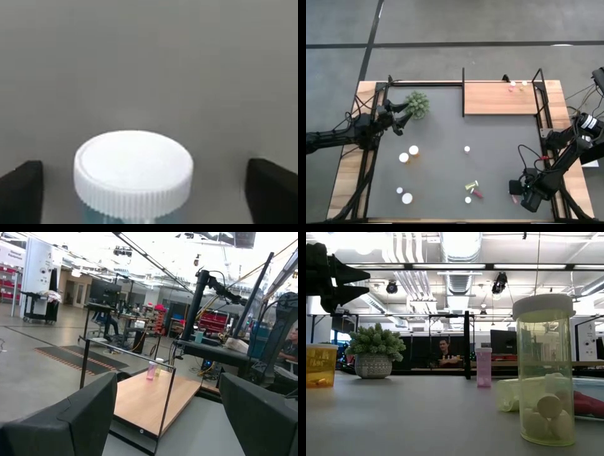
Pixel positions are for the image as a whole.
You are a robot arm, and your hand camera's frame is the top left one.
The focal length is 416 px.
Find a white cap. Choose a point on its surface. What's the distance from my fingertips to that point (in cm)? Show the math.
Where the fingertips would meet: at (155, 181), depth ≈ 10.9 cm
White cap: at (133, 172), depth ≈ 8.7 cm
Forward = object depth - fingertip depth = 8.7 - 10.9 = -2.2 cm
Right of the fingertips ≈ -0.7 cm
Down from the fingertips ≈ -0.6 cm
Total distance = √(forward² + right² + down²) = √((-2.2)² + (-0.7)² + (-0.6)²) = 2.4 cm
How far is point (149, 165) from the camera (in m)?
0.089
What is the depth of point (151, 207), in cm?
8.3
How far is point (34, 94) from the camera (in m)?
0.097
